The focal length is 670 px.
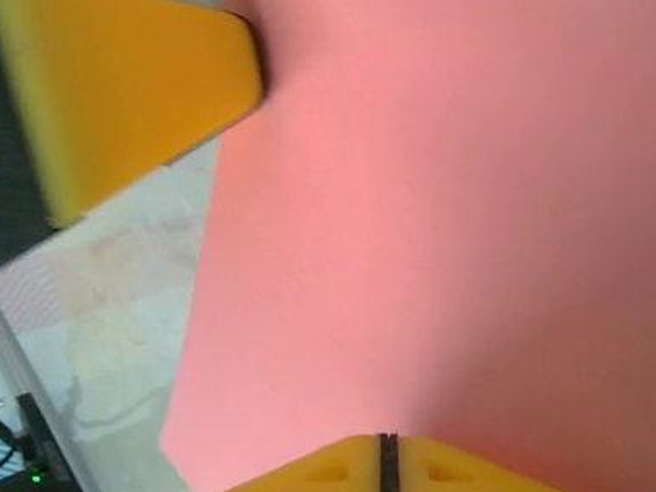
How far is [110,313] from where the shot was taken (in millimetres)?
252

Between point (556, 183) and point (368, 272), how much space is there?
40mm

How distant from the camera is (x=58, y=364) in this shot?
1.254ft

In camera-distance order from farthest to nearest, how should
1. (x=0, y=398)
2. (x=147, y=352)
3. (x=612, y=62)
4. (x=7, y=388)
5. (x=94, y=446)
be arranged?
(x=0, y=398), (x=7, y=388), (x=94, y=446), (x=147, y=352), (x=612, y=62)

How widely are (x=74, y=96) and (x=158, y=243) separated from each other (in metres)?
0.098

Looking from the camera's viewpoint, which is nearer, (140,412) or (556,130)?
(556,130)

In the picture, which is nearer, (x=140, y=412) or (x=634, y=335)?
(x=634, y=335)

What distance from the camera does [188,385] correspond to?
0.630 feet

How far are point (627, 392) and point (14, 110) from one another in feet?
0.265

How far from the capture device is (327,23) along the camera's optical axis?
0.096m

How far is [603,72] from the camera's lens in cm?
6.1

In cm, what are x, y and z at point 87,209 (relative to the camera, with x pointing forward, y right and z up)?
(9.4, -3.2, 0.5)

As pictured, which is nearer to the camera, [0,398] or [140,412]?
[140,412]

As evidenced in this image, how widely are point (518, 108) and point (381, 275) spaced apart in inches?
1.47

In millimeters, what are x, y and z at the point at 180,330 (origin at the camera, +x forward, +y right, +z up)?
(188, -40, -23)

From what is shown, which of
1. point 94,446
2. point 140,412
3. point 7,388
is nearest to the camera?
point 140,412

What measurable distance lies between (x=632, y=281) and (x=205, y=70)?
6.9cm

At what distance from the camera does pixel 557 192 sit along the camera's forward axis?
70 mm

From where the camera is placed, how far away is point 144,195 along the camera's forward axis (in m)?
0.184

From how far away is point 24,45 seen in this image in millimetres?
86

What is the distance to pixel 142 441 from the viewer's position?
26.3 centimetres

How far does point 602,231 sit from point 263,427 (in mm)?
107

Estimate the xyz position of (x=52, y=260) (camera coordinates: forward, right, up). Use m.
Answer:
(0.318, -0.126, -0.006)
